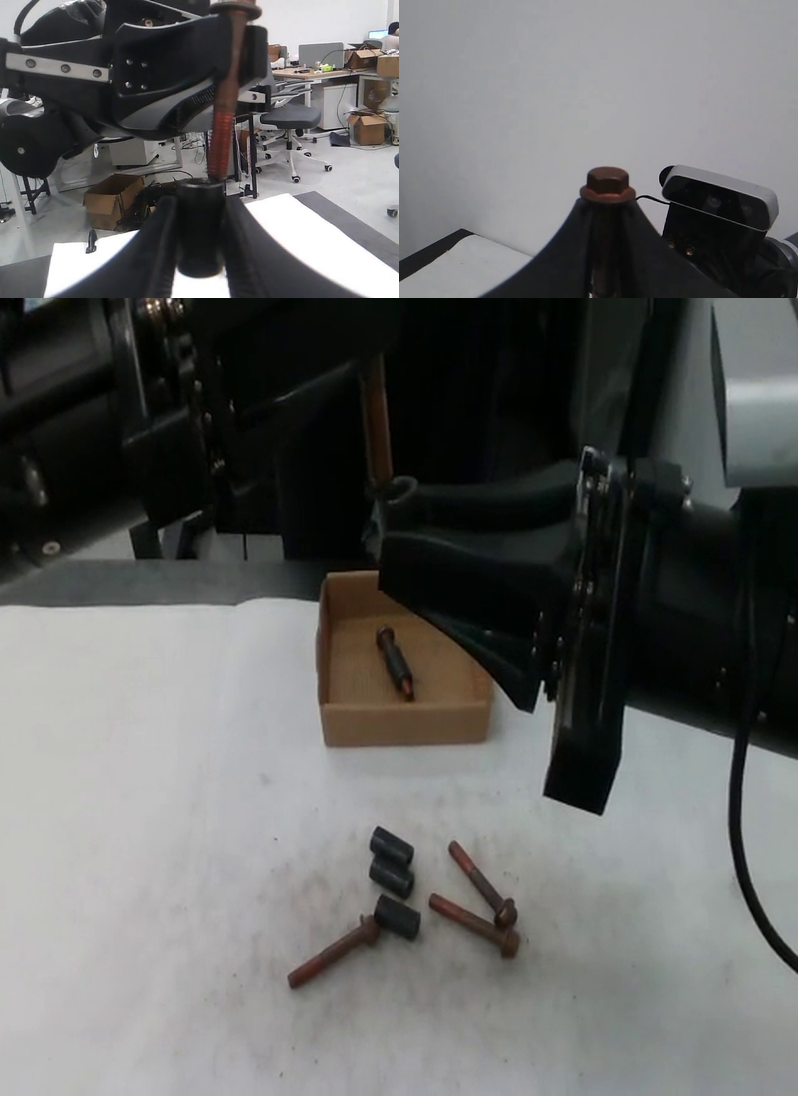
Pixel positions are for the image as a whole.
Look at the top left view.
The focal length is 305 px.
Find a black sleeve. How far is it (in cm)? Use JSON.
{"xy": [199, 238], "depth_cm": 10.6}
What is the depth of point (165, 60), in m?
0.152
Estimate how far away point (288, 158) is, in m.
2.777
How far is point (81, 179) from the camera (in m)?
2.952
